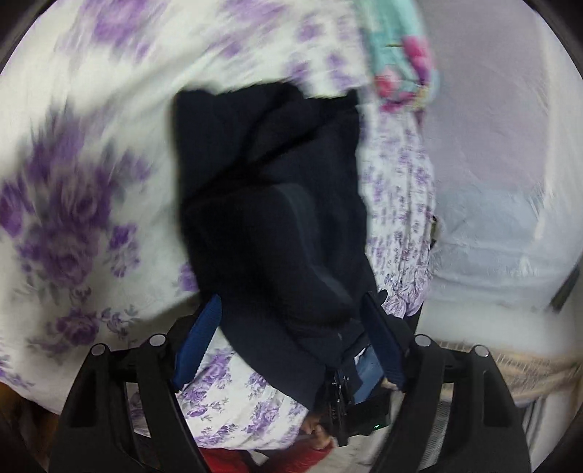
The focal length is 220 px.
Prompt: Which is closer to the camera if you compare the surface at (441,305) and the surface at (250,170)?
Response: The surface at (250,170).

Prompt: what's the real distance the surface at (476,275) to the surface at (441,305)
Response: I'd say 322 millimeters.

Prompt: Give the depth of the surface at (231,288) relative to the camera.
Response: Close to 124 millimeters.

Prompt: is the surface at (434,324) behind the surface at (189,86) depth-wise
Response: yes

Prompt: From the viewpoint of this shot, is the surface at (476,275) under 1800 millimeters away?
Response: yes

